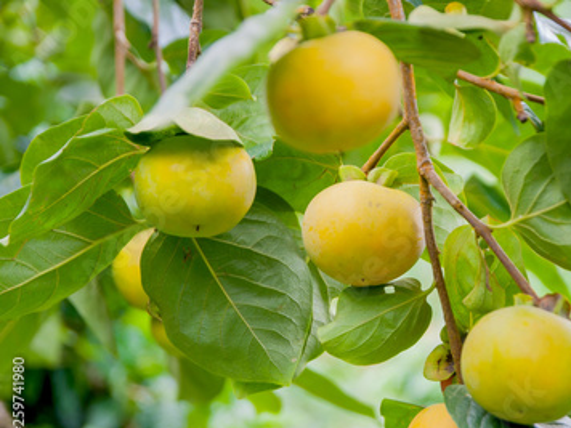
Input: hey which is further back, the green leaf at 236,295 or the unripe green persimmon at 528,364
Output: green leaf
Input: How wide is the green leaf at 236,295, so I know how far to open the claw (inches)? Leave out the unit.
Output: 3.5
